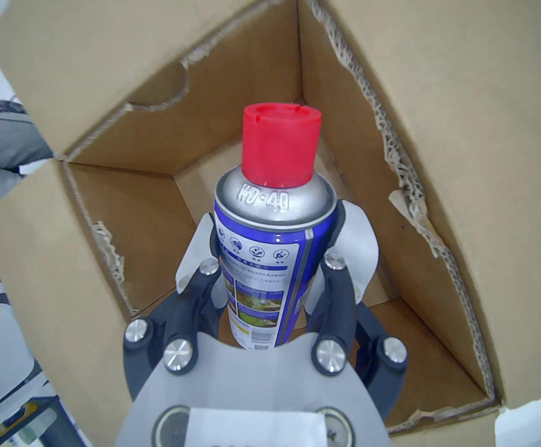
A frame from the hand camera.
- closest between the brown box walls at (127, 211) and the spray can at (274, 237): The spray can
